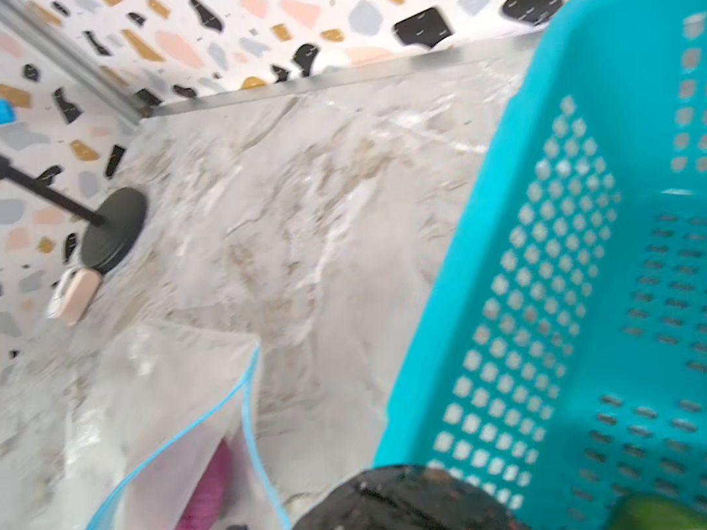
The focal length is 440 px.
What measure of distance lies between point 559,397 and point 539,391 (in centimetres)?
2.0

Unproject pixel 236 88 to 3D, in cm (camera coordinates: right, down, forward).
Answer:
(-15.4, -22.0, 61.9)

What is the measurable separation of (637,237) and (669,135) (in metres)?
0.05

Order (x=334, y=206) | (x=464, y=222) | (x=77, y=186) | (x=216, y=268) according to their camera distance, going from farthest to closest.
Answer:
(x=77, y=186) > (x=216, y=268) > (x=334, y=206) > (x=464, y=222)

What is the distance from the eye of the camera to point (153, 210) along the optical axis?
573 millimetres

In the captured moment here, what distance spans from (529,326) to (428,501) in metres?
0.14

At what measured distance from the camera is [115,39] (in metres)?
0.62

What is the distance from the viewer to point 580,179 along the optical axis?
0.21 metres

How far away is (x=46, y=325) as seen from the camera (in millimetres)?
604

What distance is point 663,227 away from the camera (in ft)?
0.76

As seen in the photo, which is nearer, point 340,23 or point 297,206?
point 297,206

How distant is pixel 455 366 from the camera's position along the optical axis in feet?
0.54

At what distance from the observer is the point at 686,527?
14.6 cm

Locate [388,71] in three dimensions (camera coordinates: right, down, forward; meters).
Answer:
(0.037, -0.177, 0.447)

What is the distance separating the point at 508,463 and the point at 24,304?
73.0 cm

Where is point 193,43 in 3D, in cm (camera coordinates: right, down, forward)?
(-19.3, -25.3, 57.3)

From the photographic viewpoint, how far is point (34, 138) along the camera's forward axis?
0.67m

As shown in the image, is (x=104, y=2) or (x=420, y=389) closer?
(x=420, y=389)

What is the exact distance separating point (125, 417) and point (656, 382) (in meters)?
0.44

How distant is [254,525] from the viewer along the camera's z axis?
298mm

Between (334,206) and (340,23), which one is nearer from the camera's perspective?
(334,206)

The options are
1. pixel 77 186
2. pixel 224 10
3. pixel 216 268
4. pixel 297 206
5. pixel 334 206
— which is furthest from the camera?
pixel 77 186

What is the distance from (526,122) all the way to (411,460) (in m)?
0.14
